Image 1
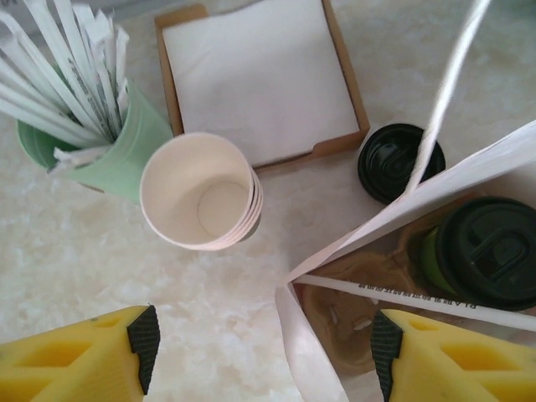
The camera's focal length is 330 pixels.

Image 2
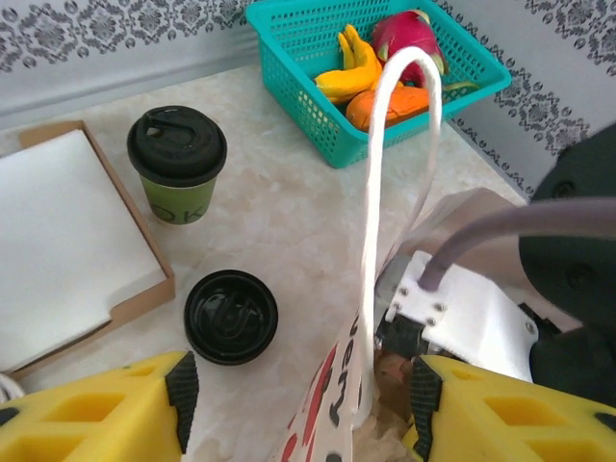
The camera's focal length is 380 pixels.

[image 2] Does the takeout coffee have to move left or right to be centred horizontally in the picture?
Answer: Right.
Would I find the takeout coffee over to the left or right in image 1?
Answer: Right.
